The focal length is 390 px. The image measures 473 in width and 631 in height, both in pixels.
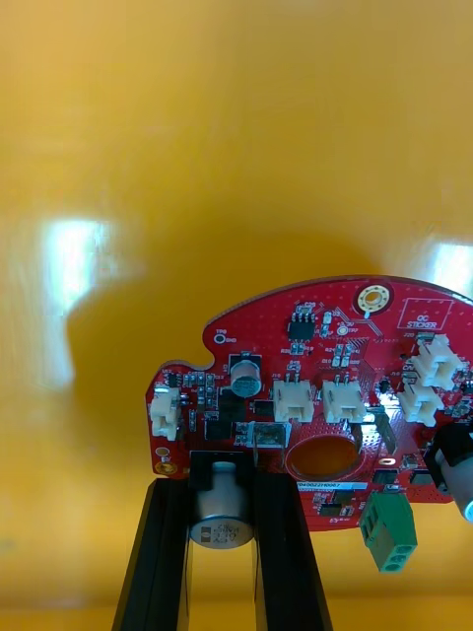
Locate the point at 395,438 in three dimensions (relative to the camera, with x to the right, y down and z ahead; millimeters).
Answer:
(42, 33, 96)

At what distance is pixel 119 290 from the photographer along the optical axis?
95mm

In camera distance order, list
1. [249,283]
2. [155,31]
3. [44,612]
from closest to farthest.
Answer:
[155,31], [249,283], [44,612]

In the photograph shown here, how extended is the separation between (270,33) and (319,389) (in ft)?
0.253

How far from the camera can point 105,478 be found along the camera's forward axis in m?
0.116

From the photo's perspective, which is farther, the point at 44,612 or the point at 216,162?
the point at 44,612

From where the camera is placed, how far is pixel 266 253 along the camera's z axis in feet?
0.313

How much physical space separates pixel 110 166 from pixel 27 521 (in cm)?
10.9

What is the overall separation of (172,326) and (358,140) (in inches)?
2.47

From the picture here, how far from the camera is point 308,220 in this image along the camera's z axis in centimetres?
9.3

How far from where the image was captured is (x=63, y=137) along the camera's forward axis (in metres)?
0.082

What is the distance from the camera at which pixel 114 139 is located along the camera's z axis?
0.273 ft

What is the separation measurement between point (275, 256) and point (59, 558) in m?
0.120

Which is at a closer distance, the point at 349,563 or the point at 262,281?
the point at 262,281

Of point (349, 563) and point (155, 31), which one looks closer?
point (155, 31)

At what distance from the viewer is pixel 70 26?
76mm

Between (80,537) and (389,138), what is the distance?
0.146 meters

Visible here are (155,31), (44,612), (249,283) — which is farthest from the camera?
(44,612)

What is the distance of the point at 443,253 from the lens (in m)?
0.100

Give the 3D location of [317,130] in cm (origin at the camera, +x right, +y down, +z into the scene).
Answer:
(2.0, -3.9, 8.6)

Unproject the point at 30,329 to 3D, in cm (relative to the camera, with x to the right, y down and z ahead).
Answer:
(-4.9, 0.6, 9.7)

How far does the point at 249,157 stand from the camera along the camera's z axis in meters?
0.087
